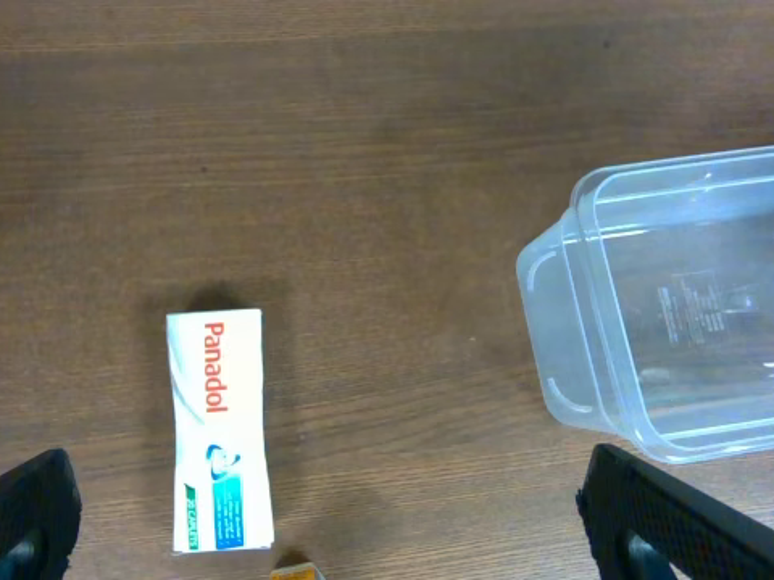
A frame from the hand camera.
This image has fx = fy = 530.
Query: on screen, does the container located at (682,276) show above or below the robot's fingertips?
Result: above
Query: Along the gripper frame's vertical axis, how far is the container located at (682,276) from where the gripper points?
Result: down 6.7 cm
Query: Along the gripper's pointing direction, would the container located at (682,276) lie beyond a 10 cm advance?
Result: yes
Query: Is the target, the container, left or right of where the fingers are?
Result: right
